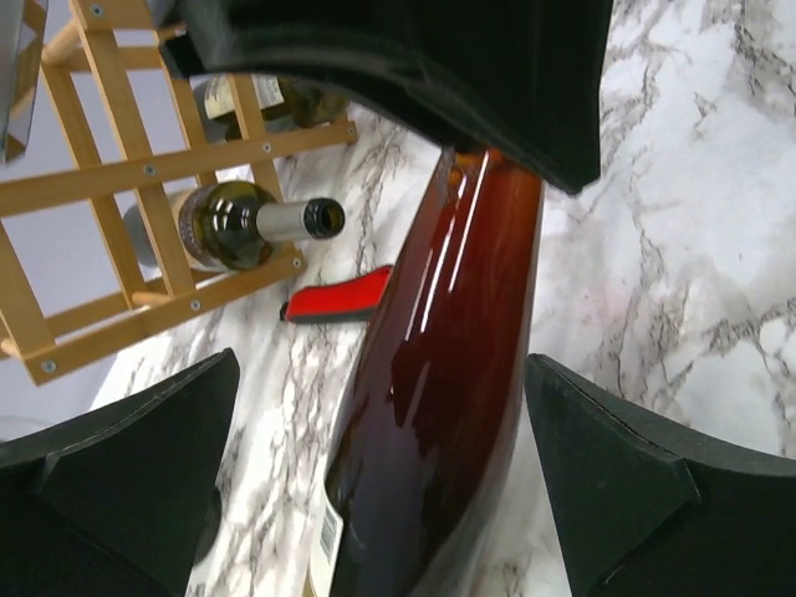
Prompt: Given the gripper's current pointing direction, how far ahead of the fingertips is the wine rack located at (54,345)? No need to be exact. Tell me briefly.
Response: Still 4 inches.

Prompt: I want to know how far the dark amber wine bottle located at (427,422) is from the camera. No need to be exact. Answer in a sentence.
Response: The camera is 6 inches from the dark amber wine bottle located at (427,422).

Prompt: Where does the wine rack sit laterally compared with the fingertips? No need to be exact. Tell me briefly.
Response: Best guess: 9 inches left.

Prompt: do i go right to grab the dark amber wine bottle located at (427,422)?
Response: Yep

